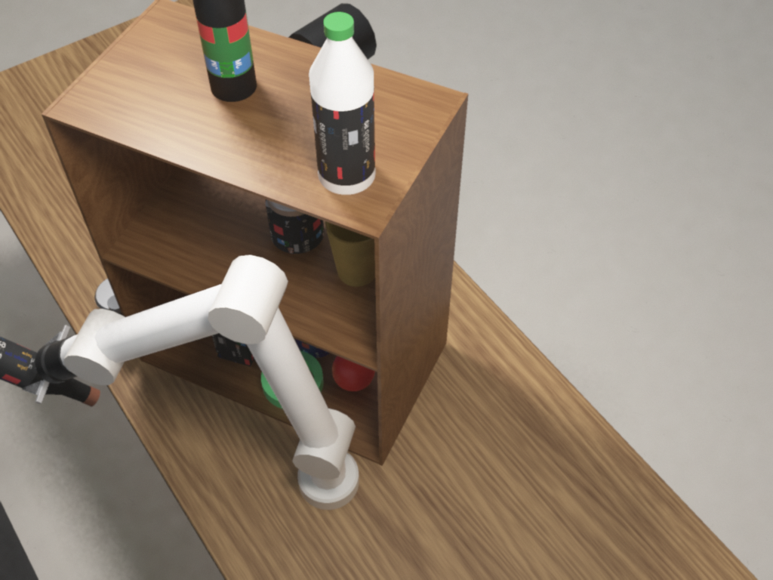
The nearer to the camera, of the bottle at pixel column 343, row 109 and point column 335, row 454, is the bottle at pixel column 343, row 109.
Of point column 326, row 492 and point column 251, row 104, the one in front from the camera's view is point column 251, row 104.
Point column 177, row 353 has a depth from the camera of 5.4 ft.
